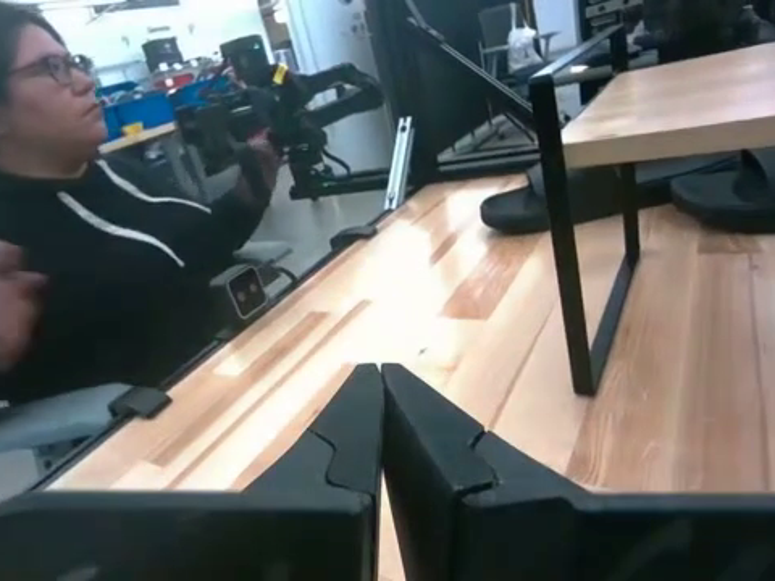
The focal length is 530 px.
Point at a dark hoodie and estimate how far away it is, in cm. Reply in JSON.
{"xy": [128, 247], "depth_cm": 54.6}
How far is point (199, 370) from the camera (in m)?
0.47
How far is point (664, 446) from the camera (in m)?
0.25
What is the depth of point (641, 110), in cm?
25.6
